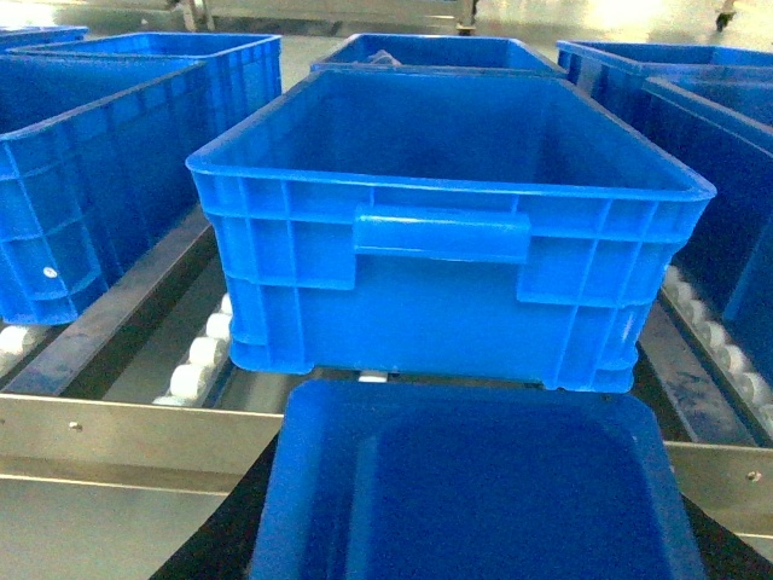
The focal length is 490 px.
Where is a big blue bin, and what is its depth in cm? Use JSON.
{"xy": [433, 224], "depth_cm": 27.4}
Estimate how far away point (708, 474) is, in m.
0.32
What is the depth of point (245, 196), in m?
0.29
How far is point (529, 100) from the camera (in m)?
0.63
